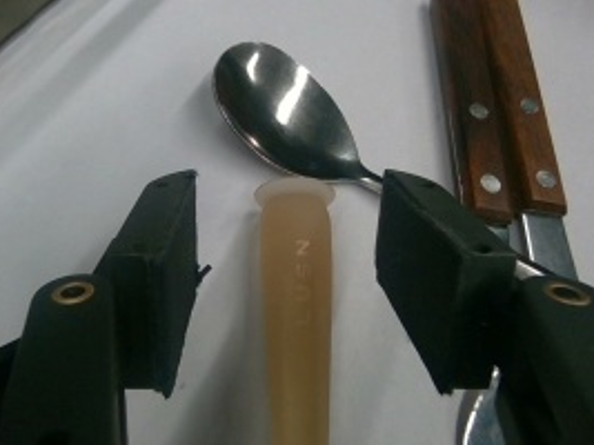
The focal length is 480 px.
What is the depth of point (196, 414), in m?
0.109
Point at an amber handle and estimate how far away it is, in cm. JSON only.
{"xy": [541, 196], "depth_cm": 13.8}
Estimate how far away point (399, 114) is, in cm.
16.1
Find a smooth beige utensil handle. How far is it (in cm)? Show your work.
Position in the image: (294, 199)
Opposite edges: (265, 311), (330, 311)
Span in the image = 330 - 265 = 65 px
Physical span ≈ 1.5 cm
Depth = focal length * physical span / span in the image = 480 * 1.5 / 65 = 11.1 cm
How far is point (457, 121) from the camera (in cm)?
15.1
